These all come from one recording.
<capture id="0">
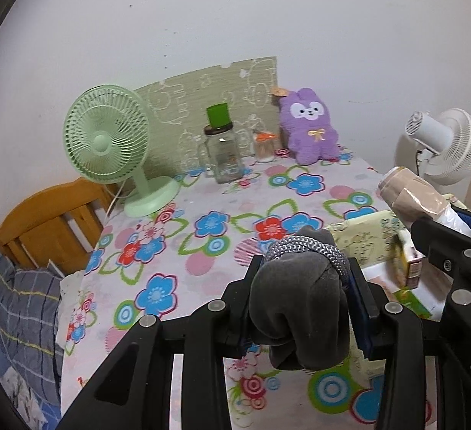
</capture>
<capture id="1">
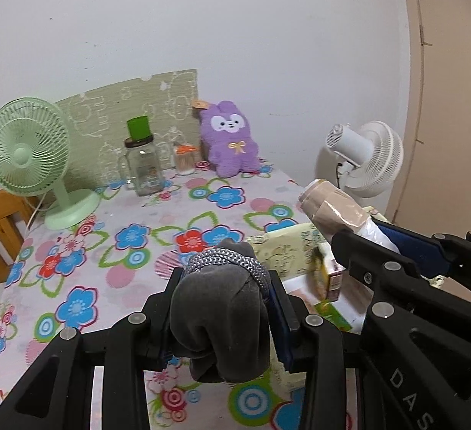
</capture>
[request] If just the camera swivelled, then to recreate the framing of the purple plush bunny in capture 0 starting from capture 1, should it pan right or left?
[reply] left
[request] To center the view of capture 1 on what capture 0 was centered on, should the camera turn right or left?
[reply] left
